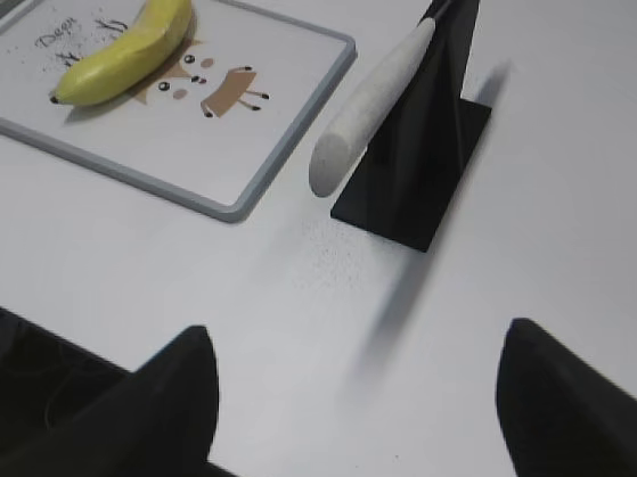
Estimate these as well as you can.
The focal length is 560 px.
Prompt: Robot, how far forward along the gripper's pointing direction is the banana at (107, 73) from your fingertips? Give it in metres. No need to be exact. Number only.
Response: 0.38

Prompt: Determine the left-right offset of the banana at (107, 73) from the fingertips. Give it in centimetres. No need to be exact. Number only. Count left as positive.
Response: +20

